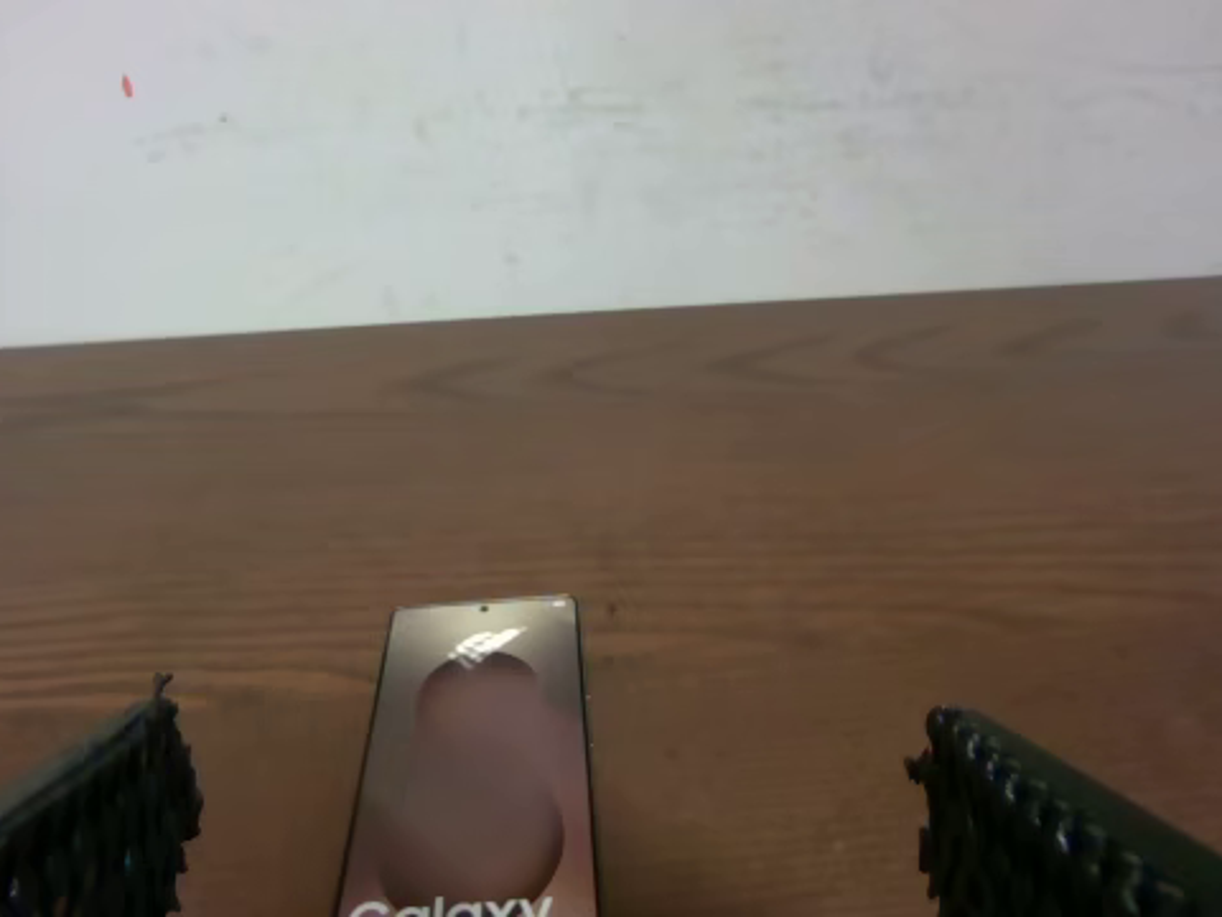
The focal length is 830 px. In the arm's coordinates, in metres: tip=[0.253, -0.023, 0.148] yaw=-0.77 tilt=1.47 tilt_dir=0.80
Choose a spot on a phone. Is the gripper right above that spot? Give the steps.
Phone: at (474, 813)
Going straight down, the gripper lands: below the picture
Error right in the picture ≈ -0.035 m
Error up in the picture ≈ 0.101 m
Picture right, in the arm's axes = (cos(yaw), sin(yaw)) = (cos(-0.77), sin(-0.77)) = (0.718, -0.696)
Picture up, in the arm's axes = (-sin(yaw), cos(yaw)) = (0.696, 0.718)
Move = error right · picture right + error up · picture up = -0.035 · (0.718, -0.696) + 0.101 · (0.696, 0.718) = (0.045, 0.097) m
Goal = tip + move = (0.253, -0.023) + (0.045, 0.097) = (0.298, 0.074) m
Distance to move = √(0.045² + 0.097²) = 0.107 m
Lined up (within 0.02 m)? 0.107 ≥ 0.02, so no
